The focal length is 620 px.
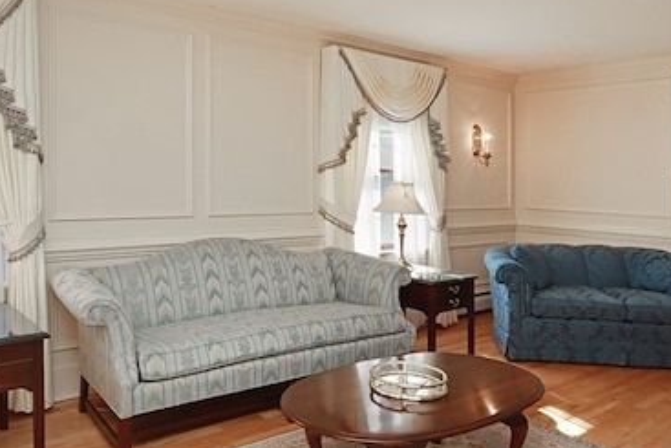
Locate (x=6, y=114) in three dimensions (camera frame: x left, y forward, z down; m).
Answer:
(1.79, 3.31, -0.59)

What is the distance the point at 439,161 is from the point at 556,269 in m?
1.38

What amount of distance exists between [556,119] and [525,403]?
14.8 ft

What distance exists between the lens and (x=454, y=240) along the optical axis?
629cm

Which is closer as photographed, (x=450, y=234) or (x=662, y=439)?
(x=662, y=439)

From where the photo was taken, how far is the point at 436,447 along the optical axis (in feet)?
10.2

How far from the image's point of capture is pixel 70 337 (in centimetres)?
367

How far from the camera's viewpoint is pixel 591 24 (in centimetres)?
478

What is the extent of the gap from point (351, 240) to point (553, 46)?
2.31 m

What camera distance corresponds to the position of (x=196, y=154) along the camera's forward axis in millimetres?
4237

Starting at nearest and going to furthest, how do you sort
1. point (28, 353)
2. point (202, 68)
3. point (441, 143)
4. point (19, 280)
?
point (28, 353), point (19, 280), point (202, 68), point (441, 143)

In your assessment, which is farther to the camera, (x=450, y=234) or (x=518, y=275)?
(x=450, y=234)

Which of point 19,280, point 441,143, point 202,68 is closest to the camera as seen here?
point 19,280

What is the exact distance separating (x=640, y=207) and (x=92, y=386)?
5.02 m

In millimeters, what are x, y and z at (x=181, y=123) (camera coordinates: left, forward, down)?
(1027, 4142, -661)

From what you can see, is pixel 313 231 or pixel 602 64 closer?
pixel 313 231

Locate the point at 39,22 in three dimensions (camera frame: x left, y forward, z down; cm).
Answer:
(170, 354, -114)

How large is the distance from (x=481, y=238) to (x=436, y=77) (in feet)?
5.79

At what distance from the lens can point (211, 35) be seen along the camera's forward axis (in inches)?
169

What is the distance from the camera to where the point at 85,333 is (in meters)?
3.32

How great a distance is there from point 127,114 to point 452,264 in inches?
142

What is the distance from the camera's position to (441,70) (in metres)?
5.80

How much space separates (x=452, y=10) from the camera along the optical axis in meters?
4.39
